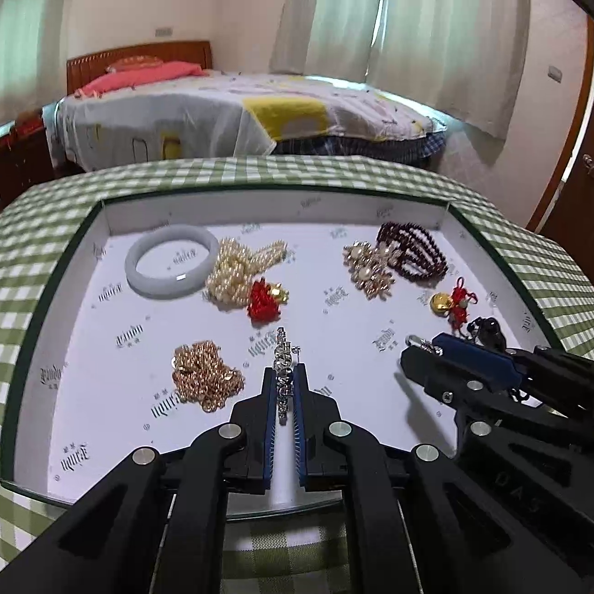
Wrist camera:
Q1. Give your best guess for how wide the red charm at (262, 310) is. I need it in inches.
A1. 0.6 in.

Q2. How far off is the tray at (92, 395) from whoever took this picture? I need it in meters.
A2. 0.115 m.

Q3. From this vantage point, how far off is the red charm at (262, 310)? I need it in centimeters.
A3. 15.6 cm.

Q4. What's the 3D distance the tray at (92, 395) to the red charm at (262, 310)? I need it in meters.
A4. 0.106 m.

